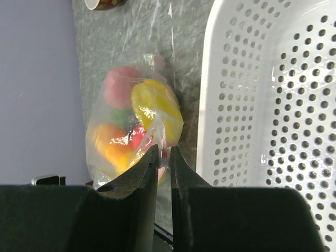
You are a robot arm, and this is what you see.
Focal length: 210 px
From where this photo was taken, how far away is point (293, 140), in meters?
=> 0.218 m.
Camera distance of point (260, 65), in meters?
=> 0.226 m.
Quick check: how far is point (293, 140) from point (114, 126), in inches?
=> 10.8 in.
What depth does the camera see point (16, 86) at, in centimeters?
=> 64.1 cm.
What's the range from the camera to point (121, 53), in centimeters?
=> 48.2 cm.
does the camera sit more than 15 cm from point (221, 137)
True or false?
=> True.
